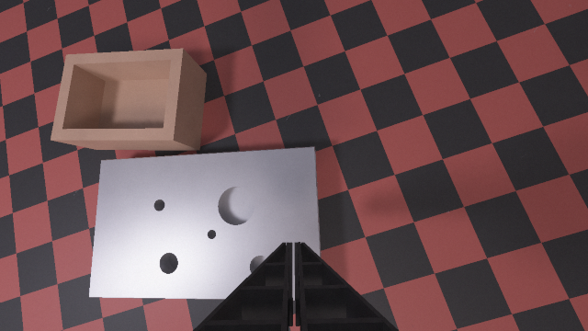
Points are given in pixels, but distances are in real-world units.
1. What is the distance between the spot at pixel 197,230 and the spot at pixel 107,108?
5.1 in
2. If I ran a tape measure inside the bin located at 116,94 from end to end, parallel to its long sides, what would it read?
2.9 in
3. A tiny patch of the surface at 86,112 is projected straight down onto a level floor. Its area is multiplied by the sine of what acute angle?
0°
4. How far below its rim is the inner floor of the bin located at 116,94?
0.9 in
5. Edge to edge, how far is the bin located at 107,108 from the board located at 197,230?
0.3 in
